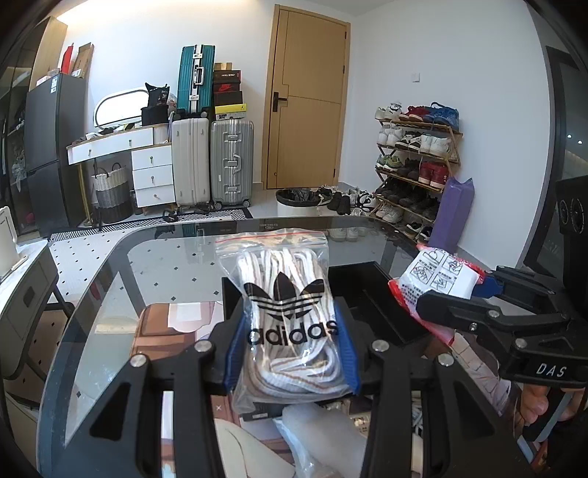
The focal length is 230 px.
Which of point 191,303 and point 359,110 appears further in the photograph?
point 359,110

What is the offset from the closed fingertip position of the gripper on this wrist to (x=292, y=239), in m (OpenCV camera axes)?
(0.000, -0.038, 0.023)

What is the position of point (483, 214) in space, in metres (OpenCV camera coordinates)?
(1.276, -0.198, 1.097)

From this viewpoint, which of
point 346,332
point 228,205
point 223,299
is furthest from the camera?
point 228,205

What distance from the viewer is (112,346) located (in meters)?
0.18

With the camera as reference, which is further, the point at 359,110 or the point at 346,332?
the point at 359,110

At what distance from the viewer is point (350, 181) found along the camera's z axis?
97.55 inches

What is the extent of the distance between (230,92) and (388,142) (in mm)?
1320

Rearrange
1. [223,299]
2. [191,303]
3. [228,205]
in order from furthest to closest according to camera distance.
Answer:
[228,205], [191,303], [223,299]

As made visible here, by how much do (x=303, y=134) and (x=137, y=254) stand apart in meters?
2.27

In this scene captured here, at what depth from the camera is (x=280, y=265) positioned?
128 mm

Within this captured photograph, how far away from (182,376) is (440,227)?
60.62 inches

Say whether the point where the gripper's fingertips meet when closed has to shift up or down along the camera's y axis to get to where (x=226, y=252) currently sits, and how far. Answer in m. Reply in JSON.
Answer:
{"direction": "up", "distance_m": 0.029}

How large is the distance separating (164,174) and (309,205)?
46.98 inches

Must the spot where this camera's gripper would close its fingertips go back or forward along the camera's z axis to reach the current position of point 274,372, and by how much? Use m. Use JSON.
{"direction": "back", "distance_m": 0.048}

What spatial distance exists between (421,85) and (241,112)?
1.52m

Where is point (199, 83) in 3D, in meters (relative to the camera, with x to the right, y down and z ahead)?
(-0.709, -1.220, 1.284)

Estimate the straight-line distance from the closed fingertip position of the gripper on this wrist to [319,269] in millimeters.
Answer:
26

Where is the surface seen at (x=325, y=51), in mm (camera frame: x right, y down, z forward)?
(355, -2119, 1789)

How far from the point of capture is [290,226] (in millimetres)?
547

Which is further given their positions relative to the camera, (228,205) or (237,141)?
(228,205)

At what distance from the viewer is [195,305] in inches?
10.63

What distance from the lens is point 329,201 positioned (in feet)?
6.62

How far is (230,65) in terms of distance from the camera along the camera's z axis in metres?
1.44

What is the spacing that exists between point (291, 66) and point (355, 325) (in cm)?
252.6

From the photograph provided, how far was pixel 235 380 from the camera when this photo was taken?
0.236 ft

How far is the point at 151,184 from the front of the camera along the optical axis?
1500 millimetres
